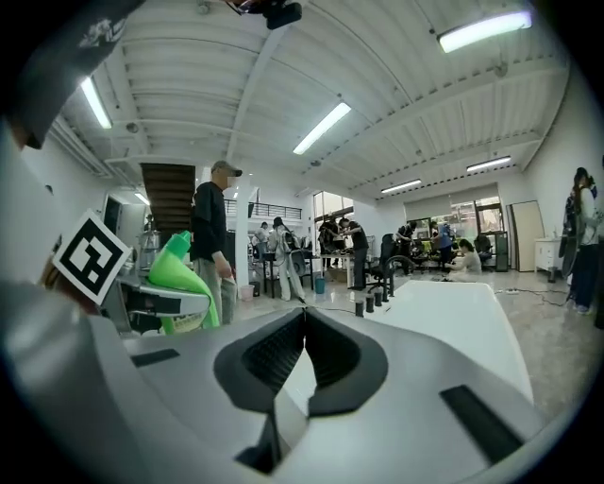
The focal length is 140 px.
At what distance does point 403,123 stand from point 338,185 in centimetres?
282.2

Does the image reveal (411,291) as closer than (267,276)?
Yes

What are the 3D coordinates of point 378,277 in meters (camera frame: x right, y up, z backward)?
(1.520, -0.795, -2.624)

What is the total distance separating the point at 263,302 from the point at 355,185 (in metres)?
4.205

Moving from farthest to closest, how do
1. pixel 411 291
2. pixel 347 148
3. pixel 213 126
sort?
pixel 347 148
pixel 213 126
pixel 411 291

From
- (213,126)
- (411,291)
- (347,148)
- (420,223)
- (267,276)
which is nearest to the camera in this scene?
(411,291)

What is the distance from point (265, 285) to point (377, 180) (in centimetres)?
414.5

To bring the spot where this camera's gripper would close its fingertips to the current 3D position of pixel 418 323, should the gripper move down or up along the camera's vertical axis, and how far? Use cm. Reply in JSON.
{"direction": "down", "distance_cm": 35.5}

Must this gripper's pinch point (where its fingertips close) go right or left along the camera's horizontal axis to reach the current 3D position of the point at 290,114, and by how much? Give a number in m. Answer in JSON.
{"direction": "left", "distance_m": 0.193}

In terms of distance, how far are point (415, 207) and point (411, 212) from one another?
235 millimetres

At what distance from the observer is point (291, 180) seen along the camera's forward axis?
341.7cm

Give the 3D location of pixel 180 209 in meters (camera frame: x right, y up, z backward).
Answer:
(-3.347, 0.780, -3.148)

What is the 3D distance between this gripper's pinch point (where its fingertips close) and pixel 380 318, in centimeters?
75.8

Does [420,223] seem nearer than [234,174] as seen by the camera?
No

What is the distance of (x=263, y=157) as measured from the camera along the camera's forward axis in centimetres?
281.8

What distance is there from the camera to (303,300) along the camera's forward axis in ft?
7.854

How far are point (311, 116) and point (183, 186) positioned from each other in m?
3.203

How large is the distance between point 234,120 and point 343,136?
188.7cm

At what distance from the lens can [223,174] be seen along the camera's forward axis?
1.043 meters

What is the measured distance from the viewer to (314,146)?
2.552 meters

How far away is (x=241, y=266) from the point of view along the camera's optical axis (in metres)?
2.568

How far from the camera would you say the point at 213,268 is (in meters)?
0.890

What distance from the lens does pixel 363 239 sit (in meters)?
2.776

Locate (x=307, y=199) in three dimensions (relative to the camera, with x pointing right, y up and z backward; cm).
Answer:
(17.2, 173.5, -637.1)

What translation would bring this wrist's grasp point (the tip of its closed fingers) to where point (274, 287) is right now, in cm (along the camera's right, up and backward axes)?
(-55.6, -90.6, -252.2)

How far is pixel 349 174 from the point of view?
137.32 inches

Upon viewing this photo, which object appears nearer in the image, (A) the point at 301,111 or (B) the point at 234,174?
(B) the point at 234,174
